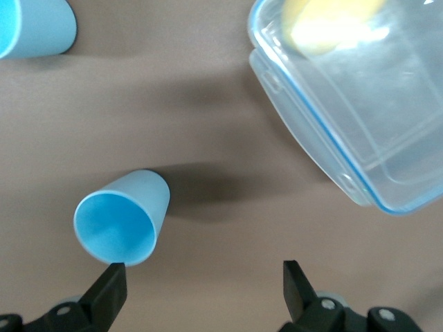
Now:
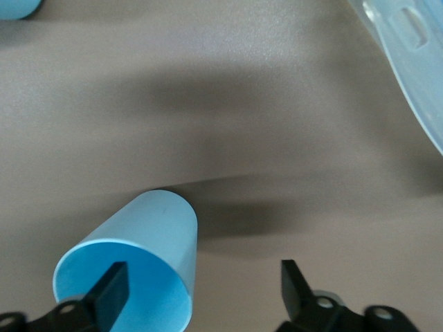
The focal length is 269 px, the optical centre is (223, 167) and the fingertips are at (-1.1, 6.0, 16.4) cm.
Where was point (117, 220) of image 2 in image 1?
[115, 184]
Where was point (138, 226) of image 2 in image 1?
[131, 188]
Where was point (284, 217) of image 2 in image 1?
[230, 192]
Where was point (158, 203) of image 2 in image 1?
[145, 177]
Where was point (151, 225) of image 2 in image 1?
[136, 188]
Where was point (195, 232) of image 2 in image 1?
[167, 200]
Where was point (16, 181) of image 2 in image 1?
[46, 159]
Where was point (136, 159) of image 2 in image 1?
[130, 148]
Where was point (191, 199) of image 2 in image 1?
[166, 178]
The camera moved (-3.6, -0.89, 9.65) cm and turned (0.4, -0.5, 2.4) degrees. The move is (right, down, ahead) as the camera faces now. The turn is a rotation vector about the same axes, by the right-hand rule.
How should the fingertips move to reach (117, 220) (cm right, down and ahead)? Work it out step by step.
In image 1: (115, 184)
Lens distortion: small
With the camera's turn undone = (115, 184) rotated by (-0.4, 0.5, -2.4) degrees = (119, 190)
Disparity in y = 190 - 220 = -30 px
Pixels from centre = 190 - 167 = 23 px
Depth = (focal length * move down - pixels from centre * move ahead) / disparity = (269 * (-0.89) - 23 * 9.65) / (-30) = (-239.41 - 221.95) / (-30) = -461.36 / (-30) = 15.4 cm
Right of the camera = (x - centre x) * depth / focal length = (117 - 223) * 15.4 / 269 = -6.1 cm
Down from the camera = (y - centre y) * depth / focal length = (220 - 167) * 15.4 / 269 = 3.0 cm
From the fingertips = (right, down, depth) - fingertips = (-6.1, 3.0, 15.4) - (-1.1, 6.0, 16.4) = (-5.0, -3.0, -1.0) cm
Between the fingers? no
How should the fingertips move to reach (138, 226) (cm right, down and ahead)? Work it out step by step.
In image 1: (131, 188)
Lens distortion: small
With the camera's turn undone = (131, 188) rotated by (-0.4, 0.5, -2.4) degrees = (135, 194)
Disparity in y = 194 - 226 = -32 px
Pixels from centre = 194 - 167 = 27 px
Depth = (focal length * move down - pixels from centre * move ahead) / disparity = (269 * (-0.89) - 27 * 9.65) / (-32) = (-239.41 - 260.55) / (-32) = -499.96 / (-32) = 15.6 cm
Right of the camera = (x - centre x) * depth / focal length = (138 - 223) * 15.6 / 269 = -4.9 cm
Down from the camera = (y - centre y) * depth / focal length = (226 - 167) * 15.6 / 269 = 3.4 cm
From the fingertips = (right, down, depth) - fingertips = (-4.9, 3.4, 15.6) - (-1.1, 6.0, 16.4) = (-3.8, -2.6, -0.8) cm
Between the fingers? no
